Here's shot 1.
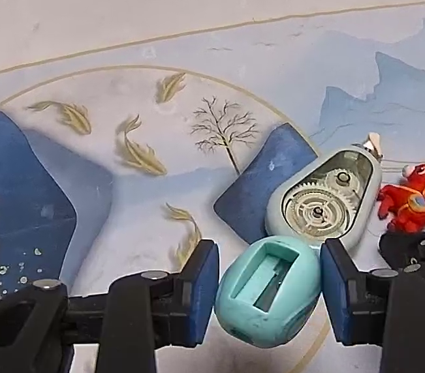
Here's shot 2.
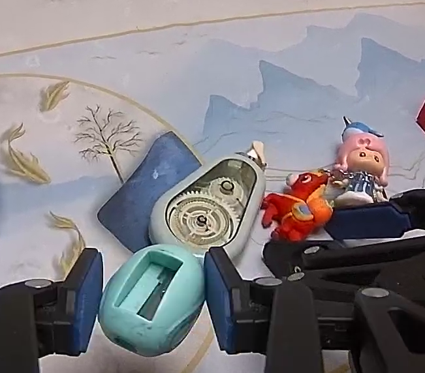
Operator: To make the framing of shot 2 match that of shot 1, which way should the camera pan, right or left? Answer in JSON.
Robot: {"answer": "left"}
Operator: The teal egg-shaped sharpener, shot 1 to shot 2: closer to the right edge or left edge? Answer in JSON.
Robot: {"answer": "left edge"}
